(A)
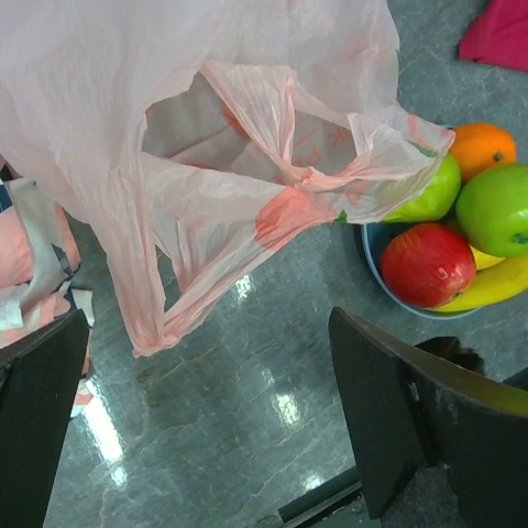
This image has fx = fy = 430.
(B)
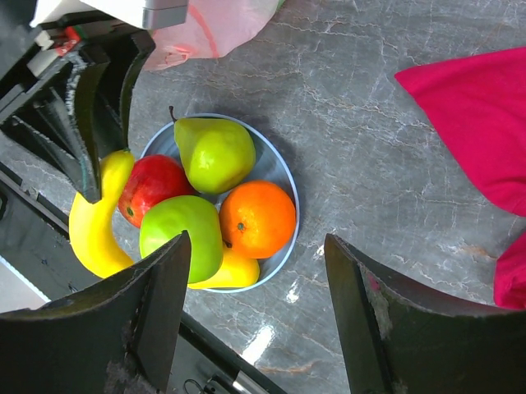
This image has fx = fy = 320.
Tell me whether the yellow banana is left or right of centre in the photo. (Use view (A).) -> Right.
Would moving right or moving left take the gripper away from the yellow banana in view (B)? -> Right.
